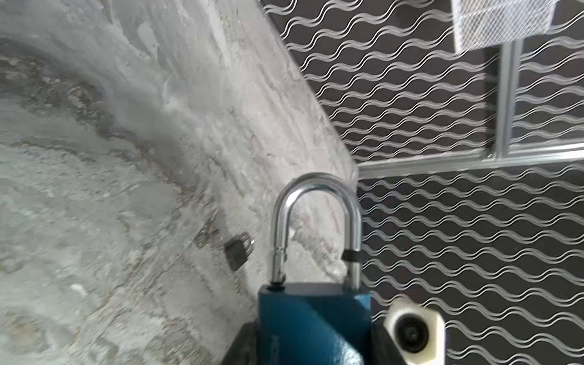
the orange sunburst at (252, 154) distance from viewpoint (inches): no orange sunburst in view
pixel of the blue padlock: (312, 349)
